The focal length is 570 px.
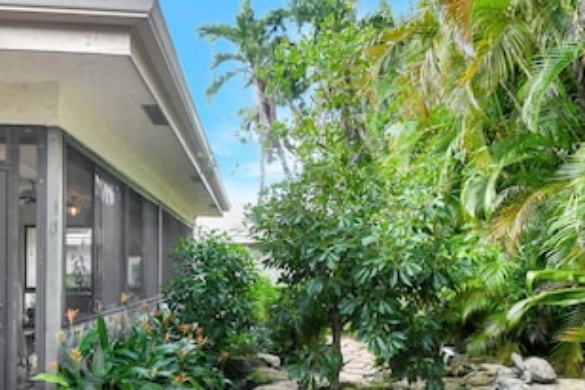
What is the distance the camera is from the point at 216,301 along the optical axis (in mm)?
6255

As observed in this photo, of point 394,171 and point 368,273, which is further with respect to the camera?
point 394,171

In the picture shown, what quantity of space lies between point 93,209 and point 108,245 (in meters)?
0.72

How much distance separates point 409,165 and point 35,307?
16.2 feet

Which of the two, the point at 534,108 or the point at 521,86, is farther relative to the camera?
the point at 521,86

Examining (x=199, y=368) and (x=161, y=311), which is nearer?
(x=199, y=368)

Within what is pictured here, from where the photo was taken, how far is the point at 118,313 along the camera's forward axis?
6.23 meters

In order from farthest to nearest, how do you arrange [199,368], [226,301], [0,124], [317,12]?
[317,12] → [226,301] → [199,368] → [0,124]

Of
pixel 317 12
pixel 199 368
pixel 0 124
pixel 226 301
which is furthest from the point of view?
pixel 317 12

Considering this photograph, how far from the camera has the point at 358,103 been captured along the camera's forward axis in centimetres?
717

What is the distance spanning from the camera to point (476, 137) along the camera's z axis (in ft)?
21.2

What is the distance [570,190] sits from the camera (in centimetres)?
468

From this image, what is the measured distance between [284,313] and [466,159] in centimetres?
316

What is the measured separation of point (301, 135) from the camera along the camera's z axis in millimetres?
6024

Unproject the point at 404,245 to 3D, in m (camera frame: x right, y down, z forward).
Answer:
(0.92, 0.43, 4.71)

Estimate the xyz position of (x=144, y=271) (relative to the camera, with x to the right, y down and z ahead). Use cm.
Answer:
(-215, 113, 807)

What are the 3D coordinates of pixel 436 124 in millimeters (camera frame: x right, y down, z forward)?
(1756, -840, 7168)

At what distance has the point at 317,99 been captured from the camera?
6696 millimetres

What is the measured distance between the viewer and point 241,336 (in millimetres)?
6549

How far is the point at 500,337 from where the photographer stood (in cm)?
626

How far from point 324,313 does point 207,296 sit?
5.42 feet

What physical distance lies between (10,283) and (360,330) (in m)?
2.81

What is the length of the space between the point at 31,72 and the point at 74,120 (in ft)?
2.00
